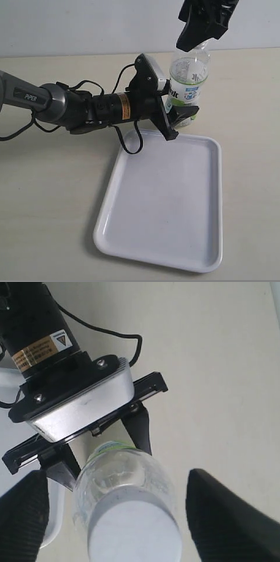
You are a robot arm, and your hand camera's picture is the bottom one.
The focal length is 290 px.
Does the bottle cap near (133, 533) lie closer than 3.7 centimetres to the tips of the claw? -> Yes
